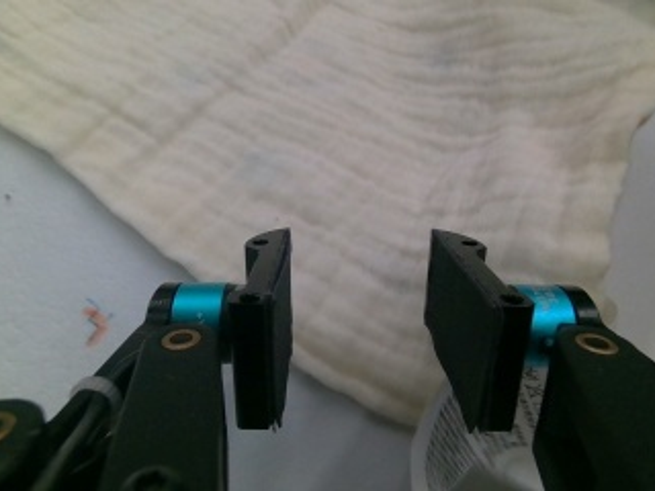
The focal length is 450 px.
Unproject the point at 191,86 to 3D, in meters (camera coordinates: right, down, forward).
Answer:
(-0.051, -0.060, 0.166)

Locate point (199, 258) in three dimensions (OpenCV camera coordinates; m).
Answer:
(-0.038, 0.004, 0.130)

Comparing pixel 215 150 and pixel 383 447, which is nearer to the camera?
pixel 383 447

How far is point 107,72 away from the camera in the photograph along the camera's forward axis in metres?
0.17

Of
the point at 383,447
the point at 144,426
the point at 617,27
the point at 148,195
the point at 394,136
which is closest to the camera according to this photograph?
the point at 144,426

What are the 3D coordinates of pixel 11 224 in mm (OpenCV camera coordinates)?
(-95, -6, 131)

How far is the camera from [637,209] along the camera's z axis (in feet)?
0.51

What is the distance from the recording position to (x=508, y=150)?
0.532 ft

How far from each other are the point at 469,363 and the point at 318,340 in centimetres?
4.9

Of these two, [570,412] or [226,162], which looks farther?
[226,162]

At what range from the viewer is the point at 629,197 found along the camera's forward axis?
156mm

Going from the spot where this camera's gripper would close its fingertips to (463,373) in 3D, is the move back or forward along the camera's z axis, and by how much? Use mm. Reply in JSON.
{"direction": "back", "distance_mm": 30}

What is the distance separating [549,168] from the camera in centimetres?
15.9

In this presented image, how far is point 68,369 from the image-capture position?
11.2 cm

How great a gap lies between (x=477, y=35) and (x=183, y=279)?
163 millimetres

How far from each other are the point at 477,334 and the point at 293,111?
11.4cm

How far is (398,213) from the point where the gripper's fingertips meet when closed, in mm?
39

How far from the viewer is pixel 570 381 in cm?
6.4

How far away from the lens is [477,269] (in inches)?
3.41

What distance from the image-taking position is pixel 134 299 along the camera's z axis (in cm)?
12.2

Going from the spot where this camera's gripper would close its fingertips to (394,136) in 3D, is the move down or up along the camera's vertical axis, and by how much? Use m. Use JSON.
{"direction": "up", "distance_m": 0.047}

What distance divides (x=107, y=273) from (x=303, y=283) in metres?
0.06

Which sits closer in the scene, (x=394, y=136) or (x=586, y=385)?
(x=586, y=385)

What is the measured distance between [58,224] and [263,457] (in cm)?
9.1

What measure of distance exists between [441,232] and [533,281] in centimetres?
3.4

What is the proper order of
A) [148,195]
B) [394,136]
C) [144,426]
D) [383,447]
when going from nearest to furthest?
[144,426], [383,447], [148,195], [394,136]

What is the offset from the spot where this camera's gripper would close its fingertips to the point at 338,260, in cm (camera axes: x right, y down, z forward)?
(-0.4, -0.3, 2.0)
